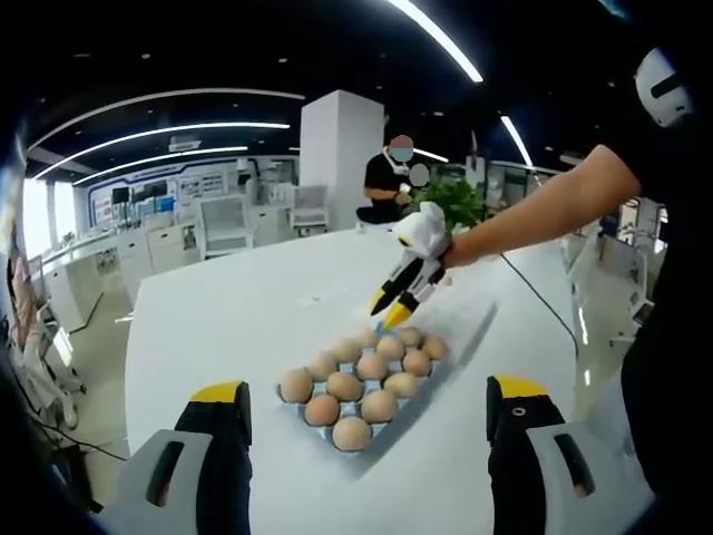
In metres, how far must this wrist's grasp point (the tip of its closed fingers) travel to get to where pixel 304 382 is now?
0.180

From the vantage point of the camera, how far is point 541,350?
0.358m

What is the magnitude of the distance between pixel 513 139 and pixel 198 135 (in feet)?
24.454

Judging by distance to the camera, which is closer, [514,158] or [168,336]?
[168,336]

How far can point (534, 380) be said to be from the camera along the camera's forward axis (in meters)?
0.291

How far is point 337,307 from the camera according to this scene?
0.531 metres

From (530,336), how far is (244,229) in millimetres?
1992

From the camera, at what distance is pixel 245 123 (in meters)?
3.799

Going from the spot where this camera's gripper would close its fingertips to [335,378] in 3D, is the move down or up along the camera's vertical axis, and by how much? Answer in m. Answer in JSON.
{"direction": "down", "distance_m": 0.079}

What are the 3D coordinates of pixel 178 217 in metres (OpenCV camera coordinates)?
(-1.904, -0.548, 1.814)

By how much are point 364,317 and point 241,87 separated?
13.505ft

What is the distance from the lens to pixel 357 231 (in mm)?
1288

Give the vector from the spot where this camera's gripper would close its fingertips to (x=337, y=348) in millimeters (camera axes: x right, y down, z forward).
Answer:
(-38, 58, 198)

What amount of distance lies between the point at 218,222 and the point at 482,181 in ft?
8.688

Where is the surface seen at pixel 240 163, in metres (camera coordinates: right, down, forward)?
(-3.468, -2.996, 5.393)

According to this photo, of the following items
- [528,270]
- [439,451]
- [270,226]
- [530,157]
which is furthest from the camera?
[530,157]

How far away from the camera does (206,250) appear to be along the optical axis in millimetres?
1663

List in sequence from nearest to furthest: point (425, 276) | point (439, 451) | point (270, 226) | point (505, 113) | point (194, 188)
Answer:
point (439, 451)
point (425, 276)
point (270, 226)
point (505, 113)
point (194, 188)

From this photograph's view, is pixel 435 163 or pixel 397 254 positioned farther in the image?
pixel 435 163

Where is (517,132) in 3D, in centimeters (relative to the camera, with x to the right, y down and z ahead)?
(313.9, -287.9, 349.8)

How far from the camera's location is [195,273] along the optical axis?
2.251ft

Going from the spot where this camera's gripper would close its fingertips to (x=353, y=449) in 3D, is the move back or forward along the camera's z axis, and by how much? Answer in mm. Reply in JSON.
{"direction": "forward", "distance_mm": 66}

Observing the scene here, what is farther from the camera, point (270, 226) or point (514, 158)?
point (514, 158)

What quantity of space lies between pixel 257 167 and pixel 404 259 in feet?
21.690

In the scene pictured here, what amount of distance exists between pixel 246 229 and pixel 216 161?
5462 millimetres

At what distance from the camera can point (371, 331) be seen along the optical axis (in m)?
0.373

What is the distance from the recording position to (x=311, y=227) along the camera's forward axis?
2.861m
